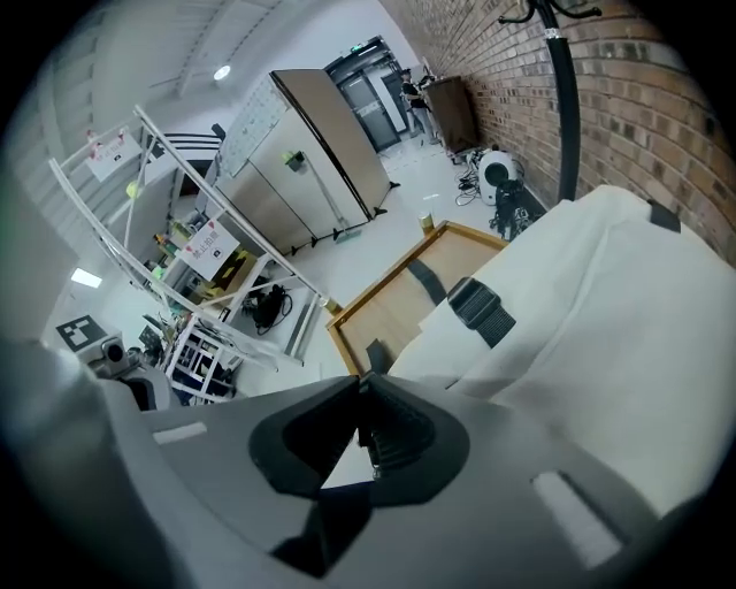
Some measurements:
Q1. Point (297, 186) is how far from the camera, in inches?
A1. 67.1 inches

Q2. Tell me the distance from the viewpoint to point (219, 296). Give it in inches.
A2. 34.9 inches

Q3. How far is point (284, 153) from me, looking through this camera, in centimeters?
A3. 136.2 centimeters

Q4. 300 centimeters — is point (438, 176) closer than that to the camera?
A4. yep

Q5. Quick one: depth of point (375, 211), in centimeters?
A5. 194.4 centimeters

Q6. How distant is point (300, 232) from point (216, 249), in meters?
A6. 1.661 meters

